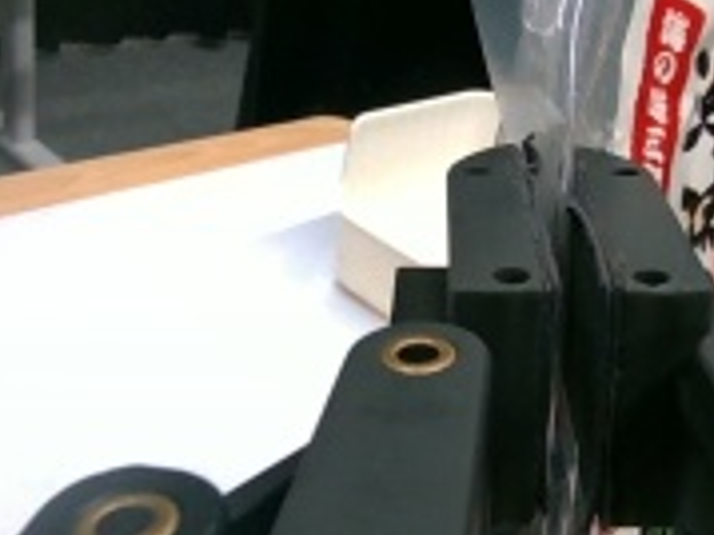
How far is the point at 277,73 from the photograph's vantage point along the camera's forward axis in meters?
1.627

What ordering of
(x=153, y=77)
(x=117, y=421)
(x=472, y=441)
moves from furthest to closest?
(x=153, y=77) > (x=117, y=421) > (x=472, y=441)

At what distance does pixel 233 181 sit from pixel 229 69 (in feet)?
6.967

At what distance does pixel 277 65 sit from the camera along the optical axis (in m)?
1.619

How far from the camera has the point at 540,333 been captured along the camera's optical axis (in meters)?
0.083

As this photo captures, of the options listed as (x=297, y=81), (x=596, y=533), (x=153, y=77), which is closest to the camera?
(x=596, y=533)

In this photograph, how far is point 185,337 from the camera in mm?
425

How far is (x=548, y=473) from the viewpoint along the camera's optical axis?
0.089 metres

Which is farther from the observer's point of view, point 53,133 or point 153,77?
point 153,77

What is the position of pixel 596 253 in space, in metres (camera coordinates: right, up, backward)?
(0.025, 0.001, -0.087)

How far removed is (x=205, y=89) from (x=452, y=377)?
245.0 centimetres

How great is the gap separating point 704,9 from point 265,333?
322 millimetres

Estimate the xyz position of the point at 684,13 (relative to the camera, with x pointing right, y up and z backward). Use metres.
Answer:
(0.056, 0.043, -0.141)

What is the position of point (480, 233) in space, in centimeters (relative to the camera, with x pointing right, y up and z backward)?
(1.4, 0.4, -9.4)

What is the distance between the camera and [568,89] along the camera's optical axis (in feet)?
0.354

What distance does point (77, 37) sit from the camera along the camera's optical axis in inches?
96.96

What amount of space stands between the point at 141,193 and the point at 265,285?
0.373 ft

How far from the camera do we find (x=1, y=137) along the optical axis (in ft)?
6.413

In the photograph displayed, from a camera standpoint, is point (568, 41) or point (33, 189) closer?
point (568, 41)

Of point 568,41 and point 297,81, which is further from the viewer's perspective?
point 297,81

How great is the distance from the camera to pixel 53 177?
0.552m

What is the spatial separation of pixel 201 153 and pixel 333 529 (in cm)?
57.7
